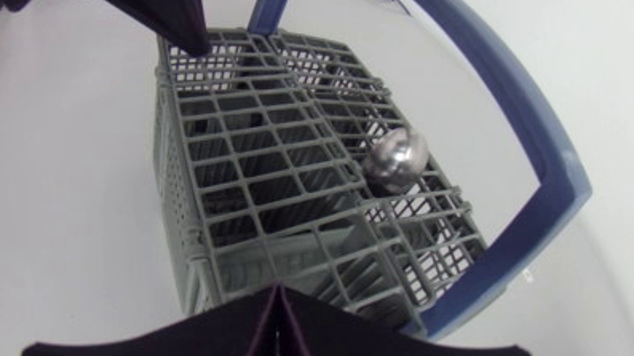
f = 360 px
[request] Is the basket at pixel x=297, y=170 more than 11 cm from where the picture was taken?
[reply] Yes.
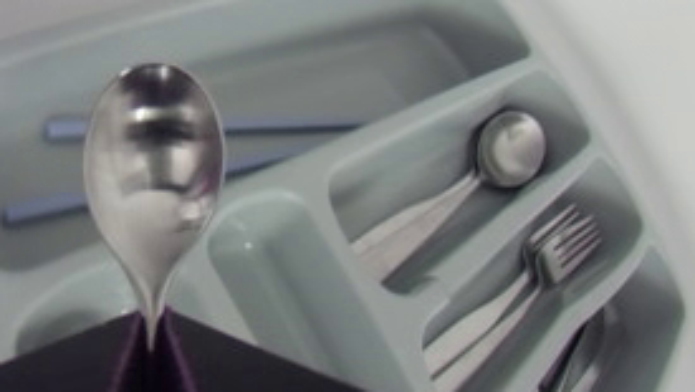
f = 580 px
[request] Is point x=590, y=206 more than 60 cm from where the picture was taken?
[reply] No.
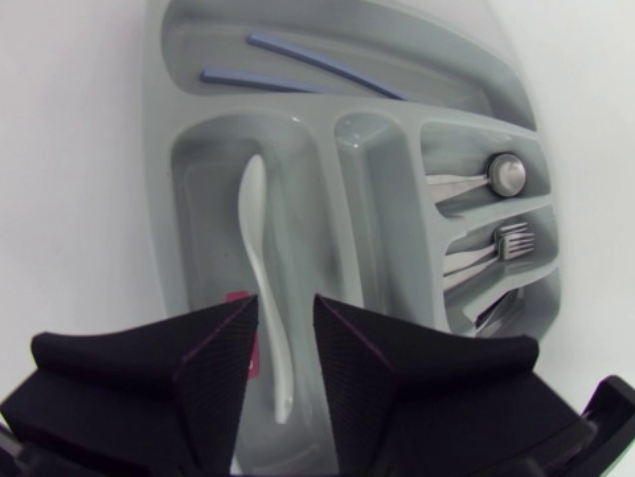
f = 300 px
[request] Is the organizer at pixel x=159, y=159 more than 5.2 cm from where the picture was taken?
[reply] Yes.
